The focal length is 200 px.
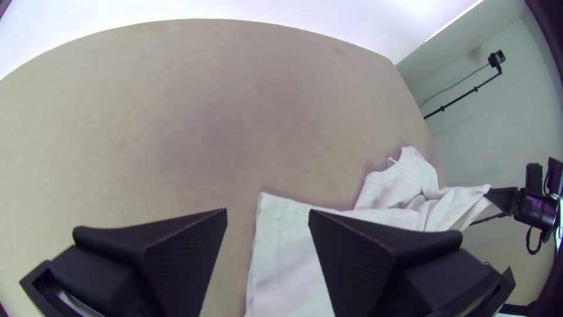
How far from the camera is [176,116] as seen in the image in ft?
0.492

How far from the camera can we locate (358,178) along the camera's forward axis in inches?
8.70

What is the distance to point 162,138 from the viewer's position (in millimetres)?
140

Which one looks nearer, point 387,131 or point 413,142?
point 387,131

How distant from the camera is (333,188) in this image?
19.8 centimetres

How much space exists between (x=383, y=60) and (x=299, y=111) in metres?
0.418

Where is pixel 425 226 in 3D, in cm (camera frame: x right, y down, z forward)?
(23.1, 9.7, 22.0)

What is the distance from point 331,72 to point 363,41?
0.272 meters

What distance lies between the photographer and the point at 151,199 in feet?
0.403

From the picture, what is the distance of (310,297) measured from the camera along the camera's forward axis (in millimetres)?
142

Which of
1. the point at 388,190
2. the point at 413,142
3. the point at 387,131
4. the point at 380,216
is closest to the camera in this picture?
the point at 380,216

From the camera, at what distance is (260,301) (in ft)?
0.410

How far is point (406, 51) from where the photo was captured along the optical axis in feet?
1.849

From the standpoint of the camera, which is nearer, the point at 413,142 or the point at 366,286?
the point at 366,286

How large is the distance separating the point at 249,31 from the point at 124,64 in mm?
159

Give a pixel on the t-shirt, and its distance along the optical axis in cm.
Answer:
(287,253), 14.8 cm

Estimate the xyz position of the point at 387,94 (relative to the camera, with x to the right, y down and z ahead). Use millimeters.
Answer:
(249, -140, 355)

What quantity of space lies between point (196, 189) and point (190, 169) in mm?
16
